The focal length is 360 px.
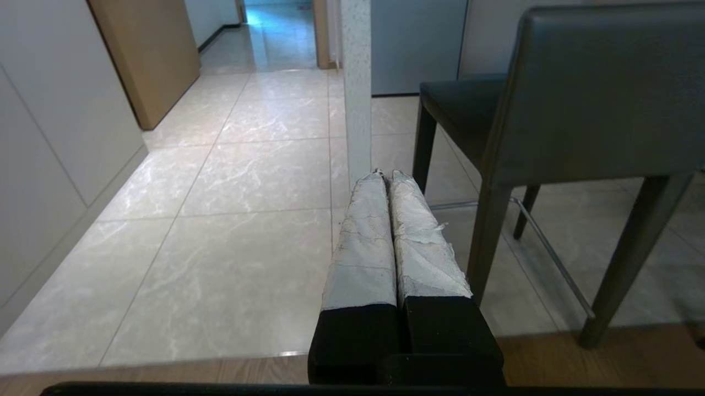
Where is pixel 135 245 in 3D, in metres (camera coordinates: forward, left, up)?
(1.247, 0.765, -0.144)

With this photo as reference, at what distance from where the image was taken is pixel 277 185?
5.005 feet

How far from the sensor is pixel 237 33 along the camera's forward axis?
12.618ft

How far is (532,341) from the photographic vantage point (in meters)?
0.937

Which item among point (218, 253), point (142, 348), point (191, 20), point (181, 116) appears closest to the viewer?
point (142, 348)

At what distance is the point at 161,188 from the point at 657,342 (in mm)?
1772

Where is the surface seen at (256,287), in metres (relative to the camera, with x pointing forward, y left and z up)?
(1.091, 0.296, -0.254)

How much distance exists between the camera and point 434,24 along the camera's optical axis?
2.026m

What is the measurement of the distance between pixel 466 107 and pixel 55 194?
1311 millimetres

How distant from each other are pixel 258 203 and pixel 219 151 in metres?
0.519

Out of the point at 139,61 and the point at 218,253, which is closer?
the point at 218,253

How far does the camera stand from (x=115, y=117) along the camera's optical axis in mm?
1525

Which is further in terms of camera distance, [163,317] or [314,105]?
[314,105]

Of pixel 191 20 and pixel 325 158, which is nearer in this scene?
pixel 325 158

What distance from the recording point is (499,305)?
3.365 ft

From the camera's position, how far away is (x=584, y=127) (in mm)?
523

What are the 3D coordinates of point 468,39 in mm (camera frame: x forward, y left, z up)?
(2159, -694, 999)

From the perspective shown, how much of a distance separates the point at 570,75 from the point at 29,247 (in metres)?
1.434

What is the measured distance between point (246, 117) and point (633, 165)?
1.917 meters

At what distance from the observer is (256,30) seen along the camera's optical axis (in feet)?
12.864

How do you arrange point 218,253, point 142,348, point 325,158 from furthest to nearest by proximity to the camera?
point 325,158 > point 218,253 > point 142,348

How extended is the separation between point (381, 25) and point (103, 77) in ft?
4.581

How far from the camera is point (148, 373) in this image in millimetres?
892
